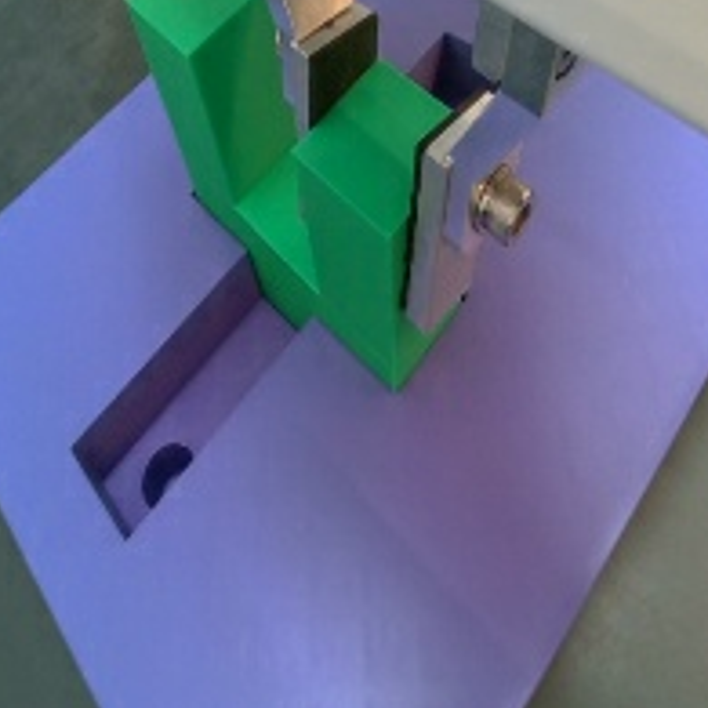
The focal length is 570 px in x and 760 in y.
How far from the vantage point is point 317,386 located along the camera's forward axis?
17.1cm

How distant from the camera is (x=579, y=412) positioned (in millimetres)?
155

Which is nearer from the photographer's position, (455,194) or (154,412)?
(455,194)

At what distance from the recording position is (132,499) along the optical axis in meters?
0.187

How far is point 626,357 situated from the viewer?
0.523ft

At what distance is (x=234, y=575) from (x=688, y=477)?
155 millimetres

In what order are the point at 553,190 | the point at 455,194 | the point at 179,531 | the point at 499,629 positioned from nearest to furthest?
the point at 455,194
the point at 499,629
the point at 179,531
the point at 553,190

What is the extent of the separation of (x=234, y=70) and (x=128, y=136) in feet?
0.304

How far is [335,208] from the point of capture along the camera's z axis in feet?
0.432

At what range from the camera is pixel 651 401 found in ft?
0.502

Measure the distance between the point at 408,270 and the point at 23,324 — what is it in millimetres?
145

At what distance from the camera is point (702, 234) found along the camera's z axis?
17.3 cm

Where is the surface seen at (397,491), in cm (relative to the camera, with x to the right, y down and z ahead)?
(1.2, 2.8, 15.3)

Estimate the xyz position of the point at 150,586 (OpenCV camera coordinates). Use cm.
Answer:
(-5.5, 4.7, 15.2)

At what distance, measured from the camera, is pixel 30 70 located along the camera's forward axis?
0.999 ft

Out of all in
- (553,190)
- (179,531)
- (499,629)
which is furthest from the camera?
(553,190)

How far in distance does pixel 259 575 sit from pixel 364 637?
31 mm

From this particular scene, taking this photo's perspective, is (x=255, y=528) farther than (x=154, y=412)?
No

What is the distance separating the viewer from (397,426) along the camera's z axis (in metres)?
0.161

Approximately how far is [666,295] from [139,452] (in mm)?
171

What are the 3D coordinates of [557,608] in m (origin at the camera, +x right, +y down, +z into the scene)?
(0.048, 0.045, 0.135)

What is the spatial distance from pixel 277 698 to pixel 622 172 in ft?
0.525

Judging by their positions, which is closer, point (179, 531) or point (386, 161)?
point (386, 161)
